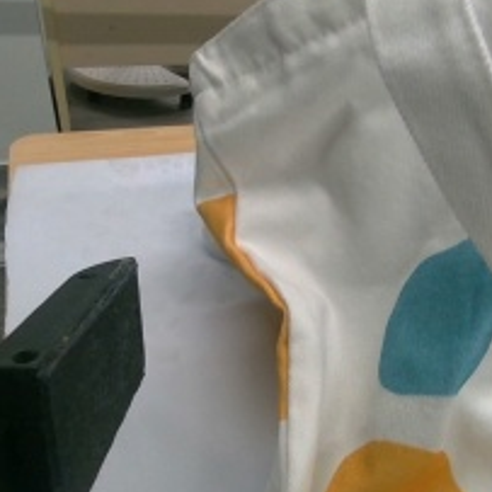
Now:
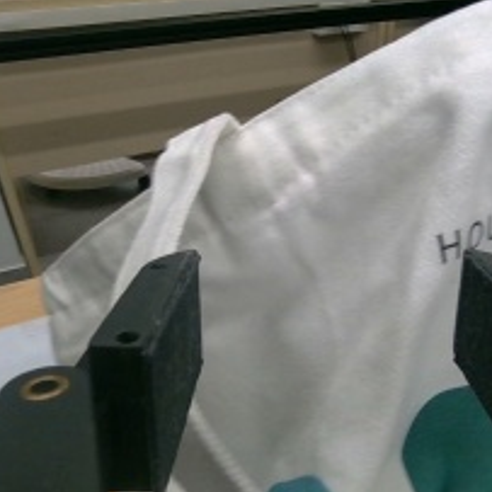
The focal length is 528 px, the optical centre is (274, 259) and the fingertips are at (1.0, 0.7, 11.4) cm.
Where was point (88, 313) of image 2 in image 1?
[243, 87]
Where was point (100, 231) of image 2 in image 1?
out of view
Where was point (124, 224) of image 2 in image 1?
out of view
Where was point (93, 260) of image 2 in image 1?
[266, 28]
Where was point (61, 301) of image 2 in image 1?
[215, 77]
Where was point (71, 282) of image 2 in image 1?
[229, 57]
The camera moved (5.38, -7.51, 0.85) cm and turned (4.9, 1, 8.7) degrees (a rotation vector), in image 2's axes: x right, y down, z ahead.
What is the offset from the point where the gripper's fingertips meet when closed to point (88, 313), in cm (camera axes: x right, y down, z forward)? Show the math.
In image 1: (243, 87)
Lens distortion: small
With the camera's turn undone = (243, 87) rotated by (-4.9, -1, -8.7) degrees = (213, 142)
Shift in y = 142 - 313 = -171 px
Pixels from centre = 142 - 259 = -117 px
Depth = (focal length * move down - pixels from centre * move ahead) / shift = (528 * (-7.51) - (-117) * 0.85) / (-171) = (-3965.28 - (-99.45)) / (-171) = -3865.83 / (-171) = 22.6 cm
Right of the camera = (x - centre x) * depth / focal length = (88 - 274) * 22.6 / 528 = -8.0 cm
Down from the camera = (y - centre y) * depth / focal length = (313 - 259) * 22.6 / 528 = 2.3 cm
Offset = (right, down, depth) - fingertips = (-8.0, 2.3, 22.6) - (1.0, 0.7, 11.4) = (-9.0, 1.6, 11.2) cm
Between the fingers? no
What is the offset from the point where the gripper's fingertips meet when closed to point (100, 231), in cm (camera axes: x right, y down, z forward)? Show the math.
In image 1: out of view, so can't triangulate
Estimated depth ≈ 21.4 cm
Right of the camera = (x - centre x) * depth / focal length = (100 - 274) * 21.4 / 528 = -7.1 cm
Down from the camera = (y - centre y) * depth / focal length = (231 - 259) * 21.4 / 528 = -1.1 cm
Offset = (right, down, depth) - fingertips = (-7.1, -1.1, 21.4) - (1.0, 0.7, 11.4) = (-8.1, -1.8, 10.0) cm
Between the fingers? no
